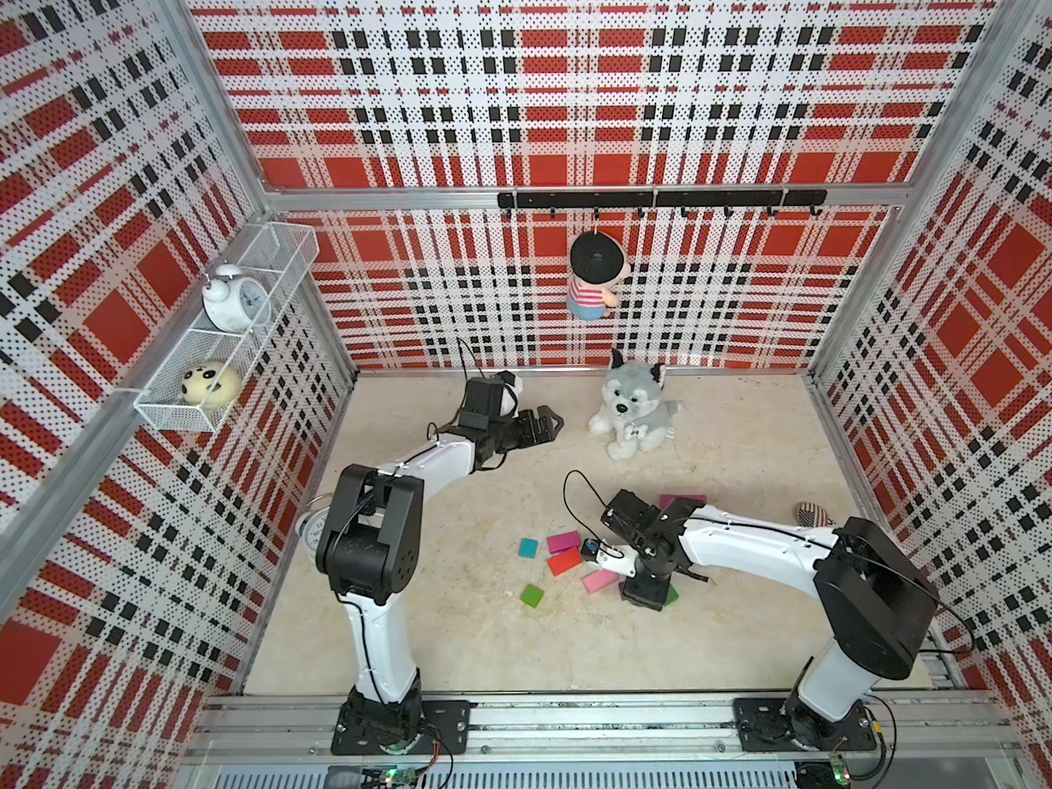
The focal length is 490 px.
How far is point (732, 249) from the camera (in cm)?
103.3
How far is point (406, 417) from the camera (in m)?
1.155
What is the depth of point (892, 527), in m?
1.018
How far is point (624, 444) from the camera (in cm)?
104.1
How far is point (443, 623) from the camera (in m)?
0.858
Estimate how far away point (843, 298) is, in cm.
111.6
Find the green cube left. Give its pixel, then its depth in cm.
(534, 596), 88.4 cm
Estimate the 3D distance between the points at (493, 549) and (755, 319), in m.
0.801
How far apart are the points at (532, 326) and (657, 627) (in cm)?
72.1
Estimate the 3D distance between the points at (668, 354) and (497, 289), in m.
0.472
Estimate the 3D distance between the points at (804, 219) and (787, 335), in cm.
31.1
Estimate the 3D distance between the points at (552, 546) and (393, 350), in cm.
65.6
